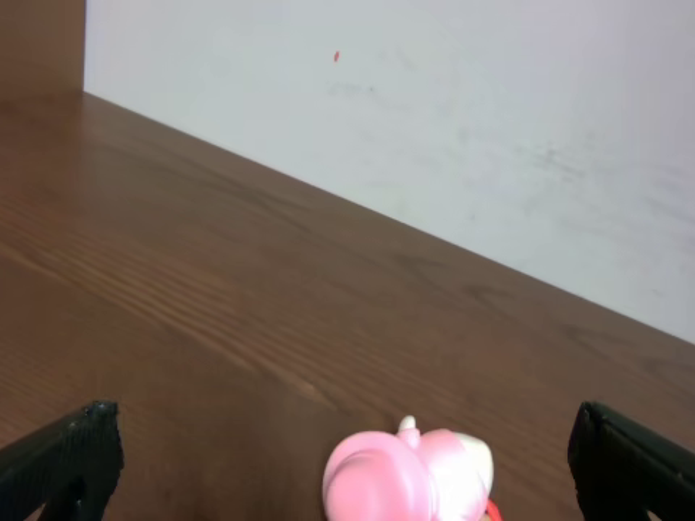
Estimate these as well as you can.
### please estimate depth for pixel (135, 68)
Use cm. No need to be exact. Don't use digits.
Sixty-six centimetres.

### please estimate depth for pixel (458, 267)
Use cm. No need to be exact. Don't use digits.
Fifty-eight centimetres.

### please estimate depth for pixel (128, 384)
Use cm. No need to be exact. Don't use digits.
Thirty centimetres.

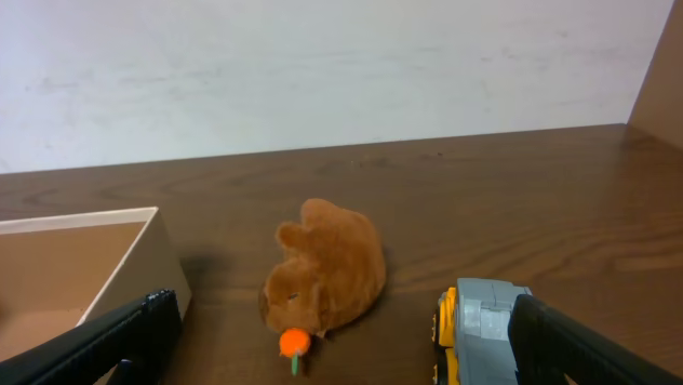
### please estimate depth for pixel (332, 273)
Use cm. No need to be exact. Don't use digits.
Twenty-six centimetres.

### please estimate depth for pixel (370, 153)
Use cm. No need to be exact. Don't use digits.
Fifty-nine centimetres.

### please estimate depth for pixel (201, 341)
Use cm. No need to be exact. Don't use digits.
Twenty-nine centimetres.

